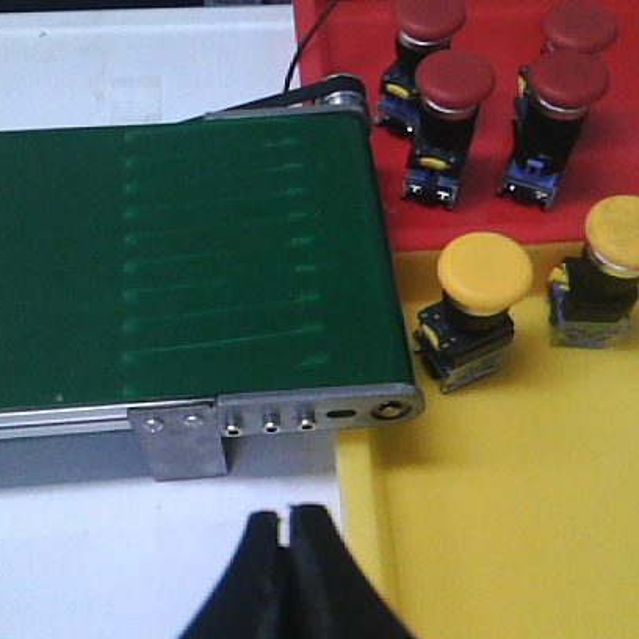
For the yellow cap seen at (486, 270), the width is 4 centimetres.
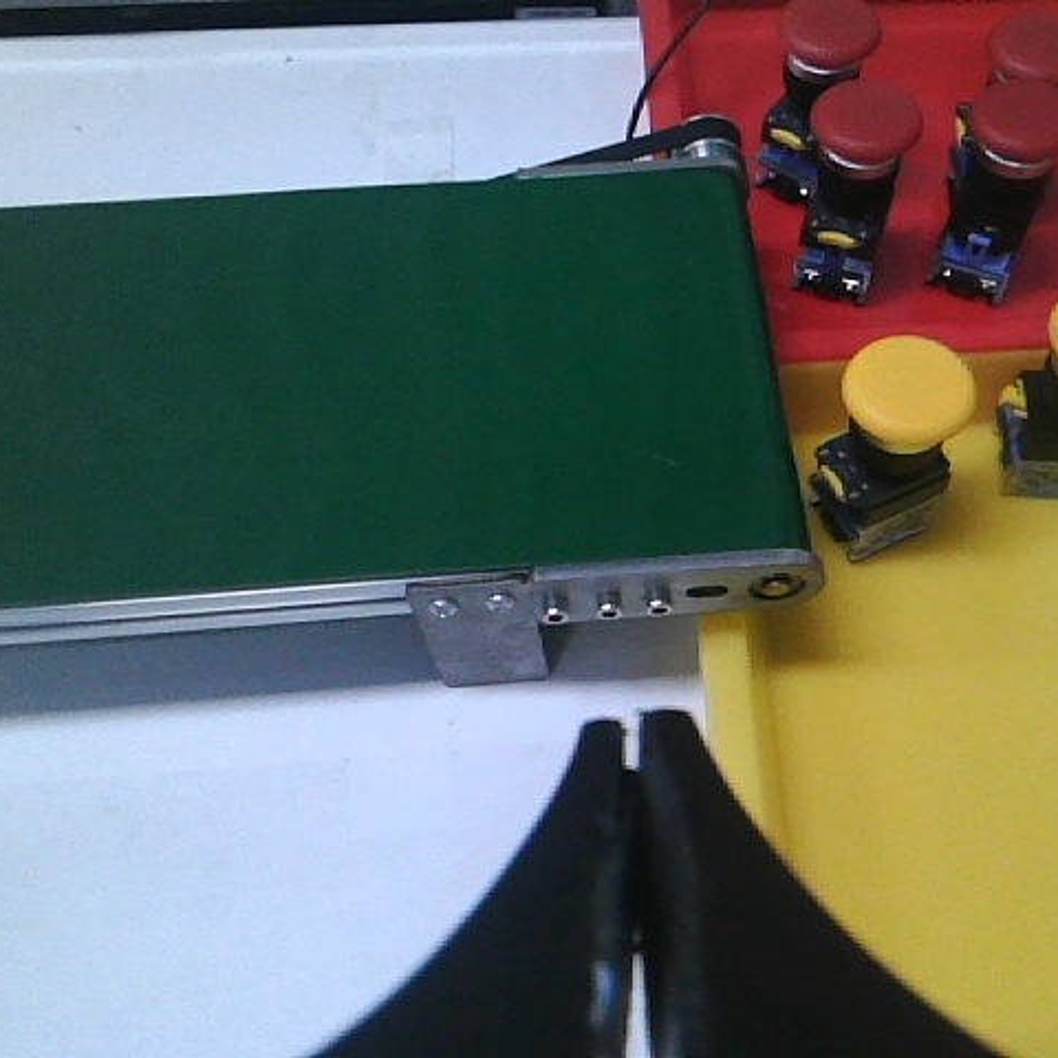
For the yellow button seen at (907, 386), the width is 4 centimetres.
